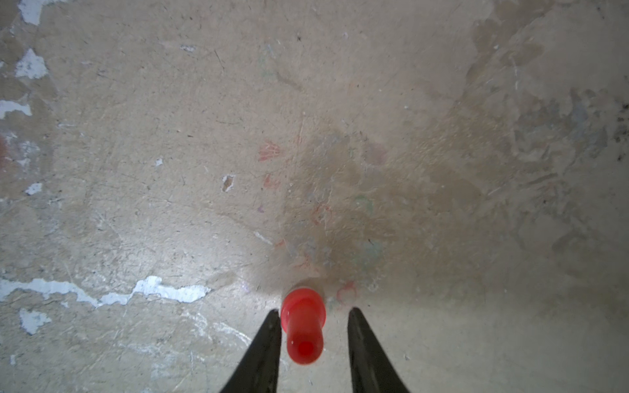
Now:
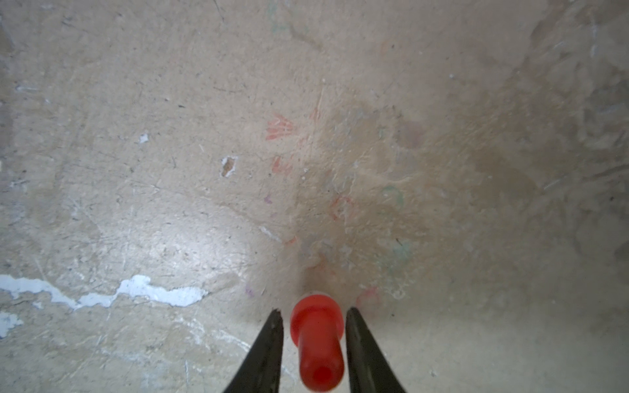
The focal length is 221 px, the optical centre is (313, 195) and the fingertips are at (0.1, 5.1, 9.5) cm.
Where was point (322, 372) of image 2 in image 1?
[305, 348]
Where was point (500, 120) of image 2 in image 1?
[447, 140]
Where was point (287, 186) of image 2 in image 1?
[276, 198]
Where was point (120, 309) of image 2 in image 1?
[135, 306]
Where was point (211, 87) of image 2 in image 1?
[214, 121]
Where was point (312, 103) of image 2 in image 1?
[295, 131]
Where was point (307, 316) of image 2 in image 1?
[295, 307]
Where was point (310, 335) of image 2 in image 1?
[297, 322]
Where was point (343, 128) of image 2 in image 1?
[320, 150]
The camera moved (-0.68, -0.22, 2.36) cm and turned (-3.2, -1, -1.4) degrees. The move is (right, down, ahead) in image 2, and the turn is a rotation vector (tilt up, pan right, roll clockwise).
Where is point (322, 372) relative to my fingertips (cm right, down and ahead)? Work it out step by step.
Same point in image 1: (305, 348)
Lens distortion: small
Without the rotation = (305, 348) rotated by (3.2, 1, 1.4) degrees = (306, 330)
Disparity in y = 330 - 372 = -42 px
Pixels from centre = 330 - 195 = 135 px
Depth = (focal length * move down - pixels from centre * move ahead) / disparity = (221 * (-0.22) - 135 * 2.36) / (-42) = (-48.62 - 318.6) / (-42) = -367.22 / (-42) = 8.7 cm
Right of the camera ~ 0.4 cm
Down from the camera ~ 6.6 cm
From the fingertips = (right, down, depth) - fingertips = (0.4, 6.6, 8.7) - (0.1, 5.1, 9.5) = (0.3, 1.5, -0.8) cm
Between the fingers? maybe
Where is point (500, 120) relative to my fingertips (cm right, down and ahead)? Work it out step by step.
Same point in image 1: (447, 140)
Lens distortion: small
Without the rotation = (447, 140) rotated by (3.2, 1, 1.4) degrees = (456, 129)
Disparity in x = 456 - 500 = -44 px
Pixels from centre = 456 - 313 = 143 px
Depth = (focal length * move right - pixels from centre * move ahead) / disparity = (221 * (-0.68) - 143 * 2.36) / (-44) = (-150.28 - 337.48) / (-44) = -487.76 / (-44) = 11.1 cm
Right of the camera ~ 9.4 cm
Down from the camera ~ -3.5 cm
From the fingertips = (right, down, depth) - fingertips = (9.4, -3.5, 11.1) - (0.1, 5.1, 9.5) = (9.3, -8.6, 1.6) cm
Between the fingers? no
